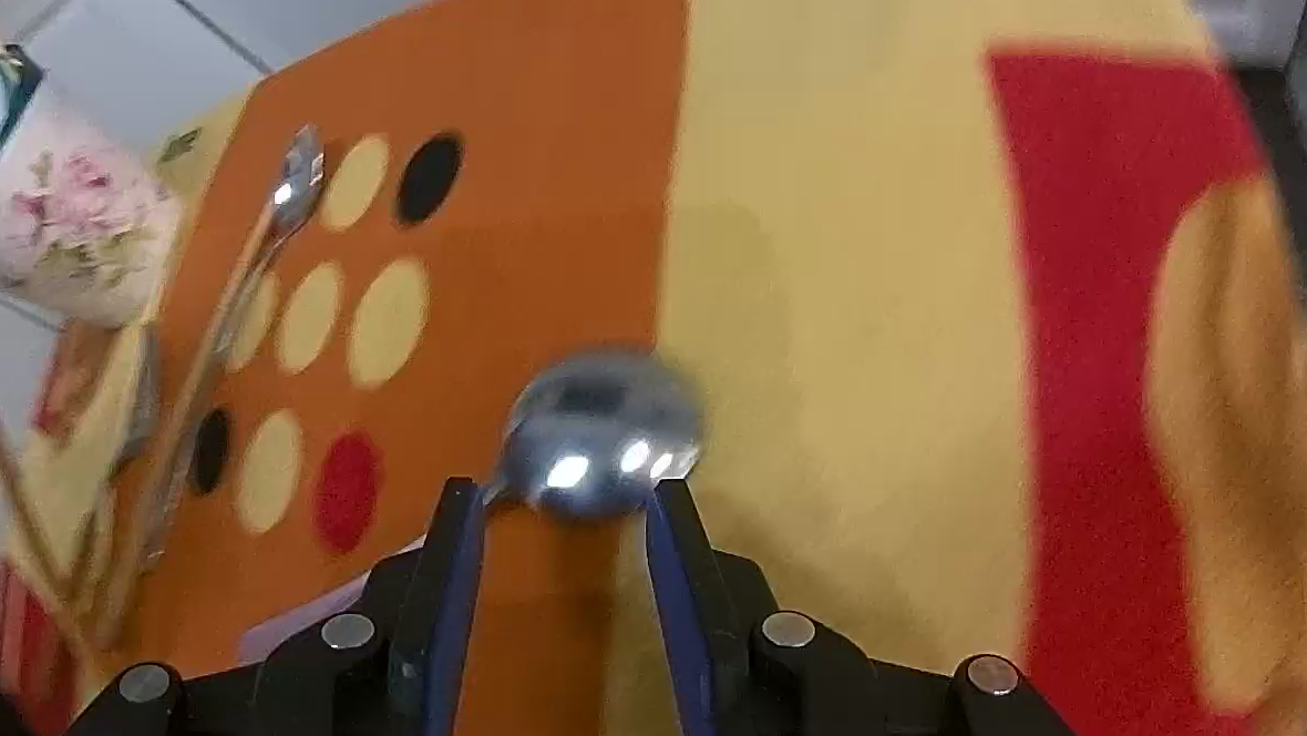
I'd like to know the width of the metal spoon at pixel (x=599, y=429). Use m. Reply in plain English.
Side to side, the width of the metal spoon at pixel (x=599, y=429) is about 0.041 m.
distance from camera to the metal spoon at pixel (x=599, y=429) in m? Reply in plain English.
By my estimate, the metal spoon at pixel (x=599, y=429) is 0.137 m from the camera.
